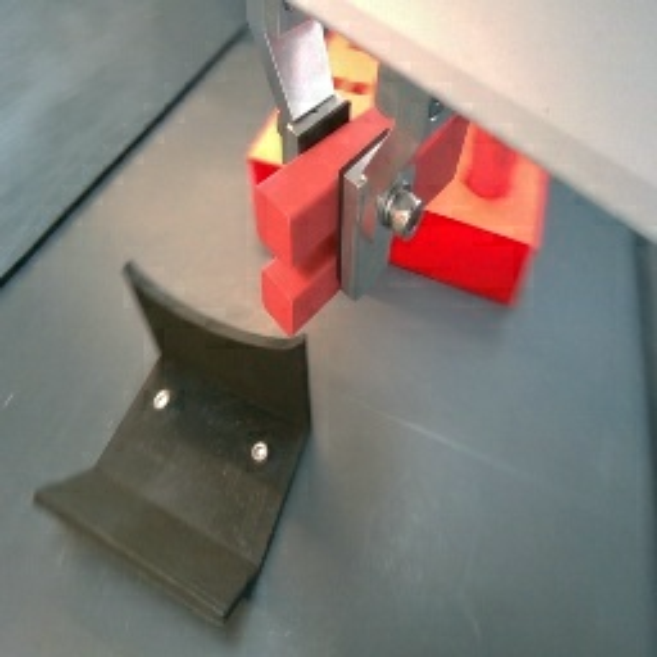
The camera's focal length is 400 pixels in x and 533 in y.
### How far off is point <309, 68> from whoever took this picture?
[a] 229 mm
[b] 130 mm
b

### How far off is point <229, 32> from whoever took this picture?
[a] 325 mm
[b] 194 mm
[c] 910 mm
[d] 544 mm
d

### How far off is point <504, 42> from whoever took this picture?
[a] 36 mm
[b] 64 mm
b

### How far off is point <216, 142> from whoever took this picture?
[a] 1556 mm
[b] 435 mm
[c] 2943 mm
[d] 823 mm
b

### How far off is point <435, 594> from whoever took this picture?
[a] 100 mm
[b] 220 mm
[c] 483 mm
b

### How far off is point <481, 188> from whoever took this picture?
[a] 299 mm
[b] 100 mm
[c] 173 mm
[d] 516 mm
a

